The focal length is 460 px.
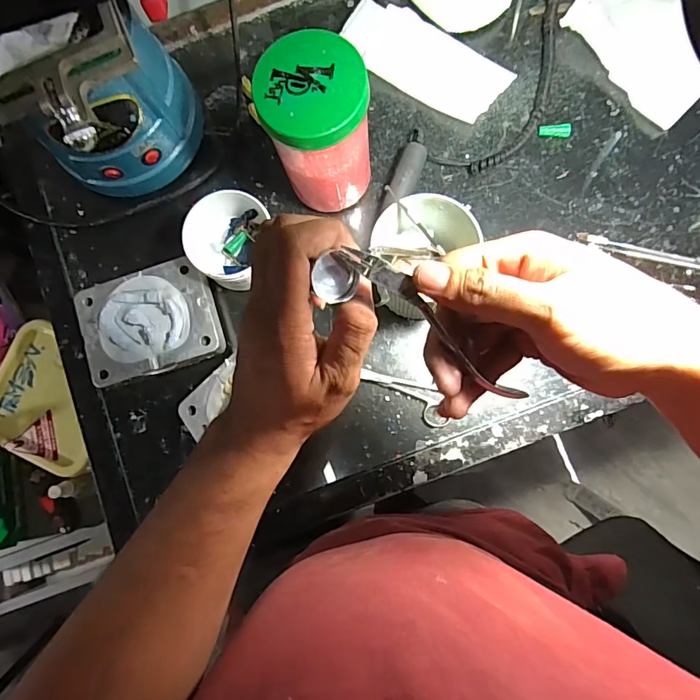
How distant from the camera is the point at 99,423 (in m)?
0.51

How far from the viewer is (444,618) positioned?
23.6 cm

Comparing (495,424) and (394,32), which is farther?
(394,32)

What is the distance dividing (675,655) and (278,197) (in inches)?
35.23

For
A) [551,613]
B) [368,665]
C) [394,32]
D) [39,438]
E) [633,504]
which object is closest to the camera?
[368,665]

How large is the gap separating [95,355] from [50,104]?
23.5 cm

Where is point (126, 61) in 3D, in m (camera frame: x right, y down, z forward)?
(-0.197, -0.254, 0.406)

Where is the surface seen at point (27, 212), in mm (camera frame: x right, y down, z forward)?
(-385, -164, 552)

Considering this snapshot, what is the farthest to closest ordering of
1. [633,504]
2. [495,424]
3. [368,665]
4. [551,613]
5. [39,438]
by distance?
[633,504]
[39,438]
[495,424]
[551,613]
[368,665]

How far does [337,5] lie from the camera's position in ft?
1.83

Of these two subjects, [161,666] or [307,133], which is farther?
[307,133]

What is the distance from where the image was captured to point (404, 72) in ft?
1.76

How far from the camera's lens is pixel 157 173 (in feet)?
1.69

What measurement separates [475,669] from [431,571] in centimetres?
6.9

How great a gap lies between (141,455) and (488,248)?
1.447 ft

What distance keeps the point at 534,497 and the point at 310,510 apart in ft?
3.04

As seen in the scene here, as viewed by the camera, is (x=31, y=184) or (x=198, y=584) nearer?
(x=198, y=584)

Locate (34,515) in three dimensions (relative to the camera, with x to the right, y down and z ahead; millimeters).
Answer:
(-458, 240, 670)

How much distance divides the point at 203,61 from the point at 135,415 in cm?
42.9

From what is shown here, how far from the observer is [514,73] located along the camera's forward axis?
0.52 metres

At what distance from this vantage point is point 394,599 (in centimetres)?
24.8

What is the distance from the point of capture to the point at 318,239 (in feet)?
0.72

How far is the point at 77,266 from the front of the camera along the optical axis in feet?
1.77
